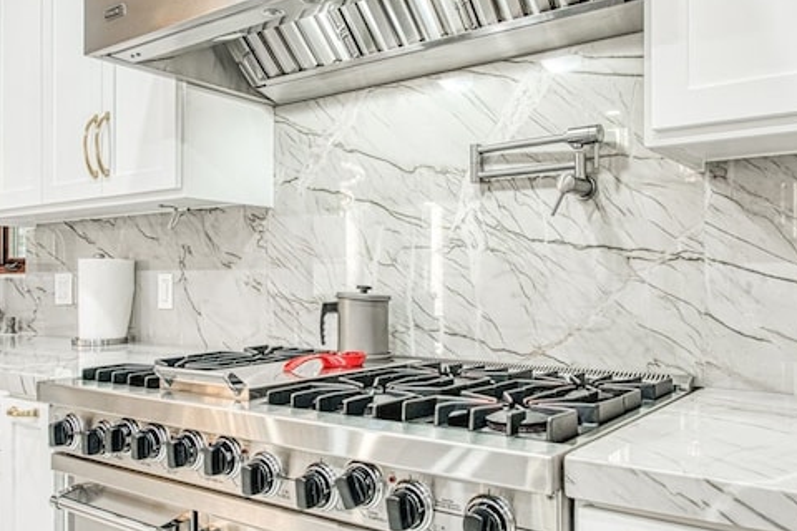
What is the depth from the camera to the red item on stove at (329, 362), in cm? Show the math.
Opposite edges: (285, 362), (366, 360)
Actual size across the view ~ 18.4 cm
Apparent size = sqrt((366 - 285)**2 + (362 - 360)**2) = 81 px
Focal length ~ 700 px
Depth = focal length * actual size / apparent size = 700 * 18.4 / 81 = 159.0 cm
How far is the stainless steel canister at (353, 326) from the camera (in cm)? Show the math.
Opposite edges: (368, 285), (368, 358)
Actual size across the view ~ 18.9 cm
Apparent size = 358 - 285 = 73 px
Depth = focal length * actual size / apparent size = 700 * 18.9 / 73 = 181.2 cm
